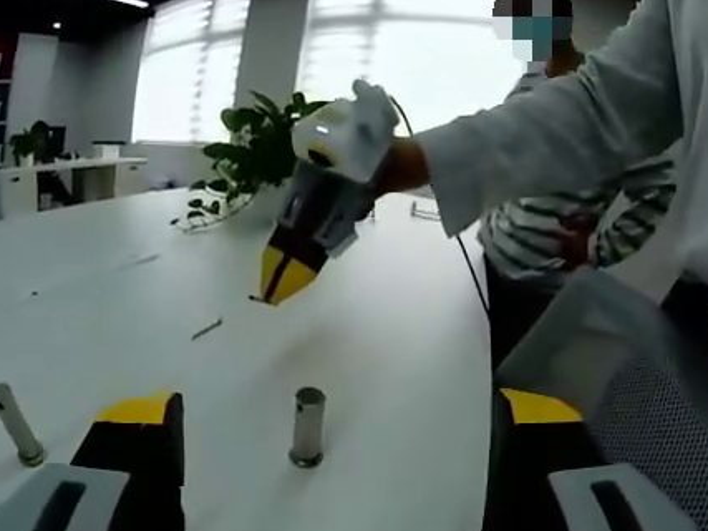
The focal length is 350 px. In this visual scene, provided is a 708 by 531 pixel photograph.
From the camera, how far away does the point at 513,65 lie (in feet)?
6.638

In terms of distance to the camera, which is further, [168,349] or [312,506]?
[168,349]

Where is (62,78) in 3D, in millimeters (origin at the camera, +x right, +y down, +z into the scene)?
(-4278, -2692, 3233)

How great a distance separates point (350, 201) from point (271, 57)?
2984 millimetres

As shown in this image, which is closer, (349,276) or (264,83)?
(349,276)

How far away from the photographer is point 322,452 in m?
0.246

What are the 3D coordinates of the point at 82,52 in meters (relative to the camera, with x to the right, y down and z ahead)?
(-4.130, -3.209, 3.365)

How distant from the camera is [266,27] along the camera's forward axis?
254.8 cm

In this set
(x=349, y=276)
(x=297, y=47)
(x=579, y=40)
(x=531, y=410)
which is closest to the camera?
(x=531, y=410)

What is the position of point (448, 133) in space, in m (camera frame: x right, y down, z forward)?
(0.093, -0.125, 0.312)

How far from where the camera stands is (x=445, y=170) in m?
0.316

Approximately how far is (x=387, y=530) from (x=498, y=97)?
2580mm

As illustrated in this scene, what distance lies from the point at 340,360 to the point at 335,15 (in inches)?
115.93

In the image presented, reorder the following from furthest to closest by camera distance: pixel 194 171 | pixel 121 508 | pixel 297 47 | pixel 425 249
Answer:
pixel 194 171, pixel 297 47, pixel 425 249, pixel 121 508

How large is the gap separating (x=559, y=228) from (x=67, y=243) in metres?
1.058

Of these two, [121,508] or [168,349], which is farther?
[168,349]

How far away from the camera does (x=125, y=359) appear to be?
295mm

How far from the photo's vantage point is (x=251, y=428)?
10.06 inches

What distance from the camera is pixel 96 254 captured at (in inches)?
20.90

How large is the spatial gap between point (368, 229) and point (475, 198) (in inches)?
27.15

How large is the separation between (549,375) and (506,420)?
282 mm

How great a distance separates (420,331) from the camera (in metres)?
0.460

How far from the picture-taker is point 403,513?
19.6 cm
